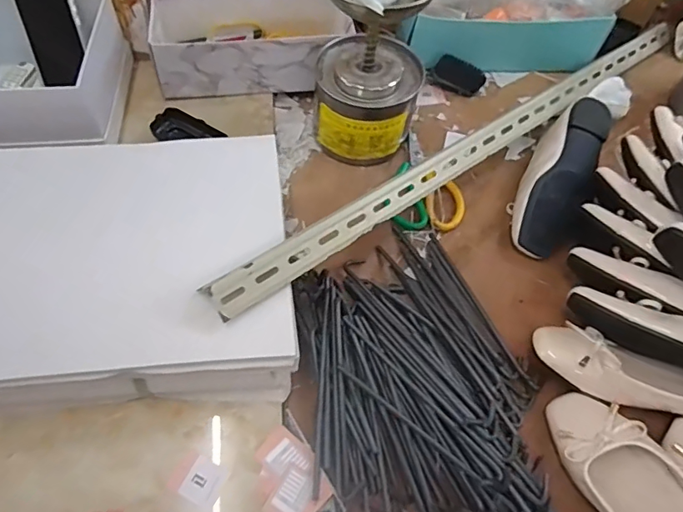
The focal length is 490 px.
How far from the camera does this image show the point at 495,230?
653 mm

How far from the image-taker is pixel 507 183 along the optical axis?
69.4cm

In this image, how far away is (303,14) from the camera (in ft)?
2.409

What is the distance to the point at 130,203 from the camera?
64.0 cm

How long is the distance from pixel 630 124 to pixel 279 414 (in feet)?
2.186

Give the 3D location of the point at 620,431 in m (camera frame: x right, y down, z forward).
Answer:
(0.261, 0.165, 0.486)

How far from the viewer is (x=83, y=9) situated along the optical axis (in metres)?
0.618

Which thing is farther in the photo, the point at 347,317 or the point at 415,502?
the point at 347,317

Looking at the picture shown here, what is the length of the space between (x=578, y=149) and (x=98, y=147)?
1.998 feet

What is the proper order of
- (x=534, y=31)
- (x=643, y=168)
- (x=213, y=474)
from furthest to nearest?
1. (x=534, y=31)
2. (x=643, y=168)
3. (x=213, y=474)

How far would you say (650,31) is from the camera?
2.777ft

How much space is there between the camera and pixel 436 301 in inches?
23.15

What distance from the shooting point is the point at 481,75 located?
0.745 meters

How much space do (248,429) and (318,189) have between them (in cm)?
31.6

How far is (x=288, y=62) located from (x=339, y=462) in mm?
515

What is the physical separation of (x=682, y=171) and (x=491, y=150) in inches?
7.59

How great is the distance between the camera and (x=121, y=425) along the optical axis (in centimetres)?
46.5

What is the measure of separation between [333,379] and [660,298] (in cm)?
33.0

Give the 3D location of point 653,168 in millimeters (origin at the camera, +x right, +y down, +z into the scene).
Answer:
(346, -99, 573)

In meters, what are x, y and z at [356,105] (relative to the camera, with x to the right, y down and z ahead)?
(0.017, -0.189, 0.611)

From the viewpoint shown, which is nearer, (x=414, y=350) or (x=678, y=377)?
(x=414, y=350)

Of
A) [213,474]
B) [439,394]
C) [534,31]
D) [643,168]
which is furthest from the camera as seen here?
[534,31]
